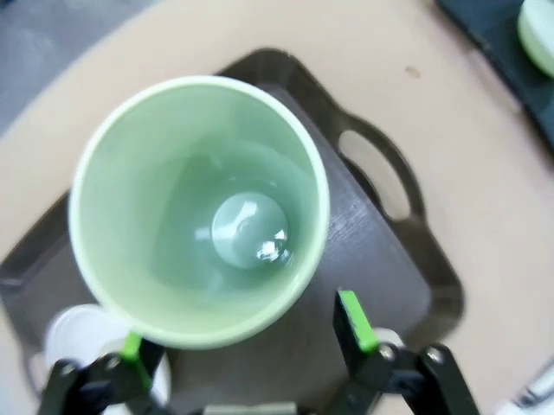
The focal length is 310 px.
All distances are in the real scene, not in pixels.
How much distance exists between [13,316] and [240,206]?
0.937ft

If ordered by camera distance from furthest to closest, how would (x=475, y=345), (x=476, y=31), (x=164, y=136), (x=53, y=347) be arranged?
(x=476, y=31), (x=475, y=345), (x=53, y=347), (x=164, y=136)

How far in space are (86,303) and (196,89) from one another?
25.4 cm

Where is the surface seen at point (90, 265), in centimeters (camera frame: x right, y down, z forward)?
(-6.2, 1.8, 9.3)

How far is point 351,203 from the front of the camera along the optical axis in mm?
249

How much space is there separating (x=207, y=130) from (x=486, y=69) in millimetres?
313

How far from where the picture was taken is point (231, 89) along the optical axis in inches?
3.84

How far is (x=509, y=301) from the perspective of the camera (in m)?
0.24

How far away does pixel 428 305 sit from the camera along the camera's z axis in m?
0.24

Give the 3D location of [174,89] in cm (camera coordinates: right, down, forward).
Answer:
(-3.4, -4.2, 9.7)

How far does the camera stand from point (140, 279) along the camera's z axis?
11.7 centimetres

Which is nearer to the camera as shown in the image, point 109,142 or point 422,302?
point 109,142

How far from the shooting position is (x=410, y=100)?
0.26 meters

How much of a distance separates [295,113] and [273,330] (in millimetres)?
182

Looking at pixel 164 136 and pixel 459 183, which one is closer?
pixel 164 136

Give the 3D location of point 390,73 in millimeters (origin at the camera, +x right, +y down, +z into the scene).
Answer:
(109, -130, 263)

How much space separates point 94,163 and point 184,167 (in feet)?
0.19

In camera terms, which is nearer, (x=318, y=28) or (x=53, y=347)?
(x=53, y=347)

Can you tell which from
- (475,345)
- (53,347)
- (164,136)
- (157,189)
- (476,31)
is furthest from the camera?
(476,31)

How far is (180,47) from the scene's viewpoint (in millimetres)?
277

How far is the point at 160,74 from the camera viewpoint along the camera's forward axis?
0.28 metres

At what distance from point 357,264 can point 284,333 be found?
0.08 meters

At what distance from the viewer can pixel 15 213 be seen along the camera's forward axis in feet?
0.89
